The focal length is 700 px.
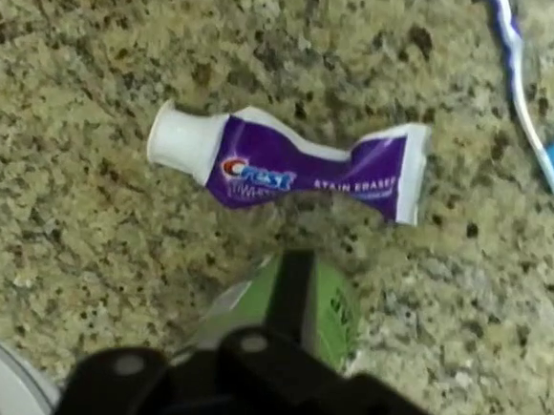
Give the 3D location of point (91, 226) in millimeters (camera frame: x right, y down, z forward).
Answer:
(-99, 10, 400)

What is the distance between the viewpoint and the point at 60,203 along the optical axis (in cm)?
40.1

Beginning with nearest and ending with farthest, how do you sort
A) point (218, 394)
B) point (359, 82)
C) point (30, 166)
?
point (218, 394) → point (359, 82) → point (30, 166)

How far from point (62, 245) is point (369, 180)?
194 millimetres

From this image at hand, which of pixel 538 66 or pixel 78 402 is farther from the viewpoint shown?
pixel 538 66

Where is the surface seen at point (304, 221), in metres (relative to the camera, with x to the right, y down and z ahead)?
(0.014, 0.007, 0.355)

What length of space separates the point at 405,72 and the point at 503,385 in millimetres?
171

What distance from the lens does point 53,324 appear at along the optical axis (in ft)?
1.429

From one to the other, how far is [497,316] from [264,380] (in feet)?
0.852

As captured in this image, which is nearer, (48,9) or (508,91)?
(508,91)

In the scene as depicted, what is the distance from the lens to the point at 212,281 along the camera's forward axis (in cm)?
38.8

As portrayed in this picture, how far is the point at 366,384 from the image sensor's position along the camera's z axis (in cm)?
9.6

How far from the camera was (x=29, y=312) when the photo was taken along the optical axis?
43.9cm

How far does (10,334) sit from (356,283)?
8.72 inches

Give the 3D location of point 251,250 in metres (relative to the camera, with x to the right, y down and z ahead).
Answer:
(-0.012, 0.022, 0.372)

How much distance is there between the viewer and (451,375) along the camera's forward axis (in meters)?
0.361

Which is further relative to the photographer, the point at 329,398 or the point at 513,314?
the point at 513,314

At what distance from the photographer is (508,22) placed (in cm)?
28.0

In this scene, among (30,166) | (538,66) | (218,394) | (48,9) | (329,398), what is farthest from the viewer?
(30,166)

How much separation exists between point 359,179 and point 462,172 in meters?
0.054

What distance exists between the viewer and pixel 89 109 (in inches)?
14.65

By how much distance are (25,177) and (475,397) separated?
268 millimetres

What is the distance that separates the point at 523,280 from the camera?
328 millimetres
